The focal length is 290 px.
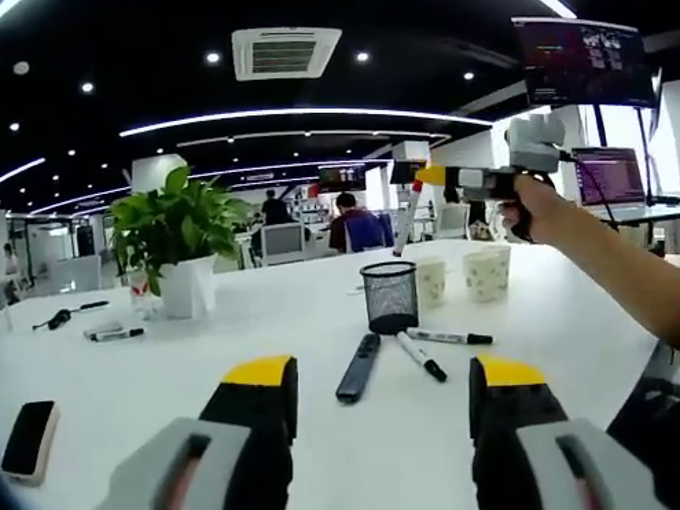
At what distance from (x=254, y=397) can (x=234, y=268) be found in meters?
3.368

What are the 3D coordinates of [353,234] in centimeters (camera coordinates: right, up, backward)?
(13.1, 19.7, -277.6)

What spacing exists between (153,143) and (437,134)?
5844 millimetres

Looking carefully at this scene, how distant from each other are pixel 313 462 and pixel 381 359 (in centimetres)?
18.7

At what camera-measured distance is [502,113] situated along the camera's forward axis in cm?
450.1

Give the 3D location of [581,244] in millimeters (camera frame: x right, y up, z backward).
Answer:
(273, 7, -246)

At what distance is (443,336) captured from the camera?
37.5cm

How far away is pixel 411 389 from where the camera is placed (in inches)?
11.02

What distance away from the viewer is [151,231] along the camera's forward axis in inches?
20.70

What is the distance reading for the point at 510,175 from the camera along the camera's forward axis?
0.303 m

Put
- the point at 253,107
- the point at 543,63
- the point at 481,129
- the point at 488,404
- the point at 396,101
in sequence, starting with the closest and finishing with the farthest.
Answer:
the point at 488,404 → the point at 543,63 → the point at 253,107 → the point at 396,101 → the point at 481,129

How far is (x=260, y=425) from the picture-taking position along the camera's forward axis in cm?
7.1

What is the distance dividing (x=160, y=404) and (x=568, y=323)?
55.9cm

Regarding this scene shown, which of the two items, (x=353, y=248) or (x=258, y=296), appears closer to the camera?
(x=258, y=296)

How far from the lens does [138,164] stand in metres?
4.548

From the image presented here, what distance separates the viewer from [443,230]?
3461mm

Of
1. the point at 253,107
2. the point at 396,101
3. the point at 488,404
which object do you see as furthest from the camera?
the point at 396,101

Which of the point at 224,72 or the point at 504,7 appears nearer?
the point at 504,7

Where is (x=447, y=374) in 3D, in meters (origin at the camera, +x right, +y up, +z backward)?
(0.117, -0.138, -0.293)

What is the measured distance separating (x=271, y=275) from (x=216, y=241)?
1.465ft

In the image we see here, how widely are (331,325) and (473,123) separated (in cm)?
573.1

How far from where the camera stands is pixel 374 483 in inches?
6.45

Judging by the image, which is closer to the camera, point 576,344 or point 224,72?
point 576,344
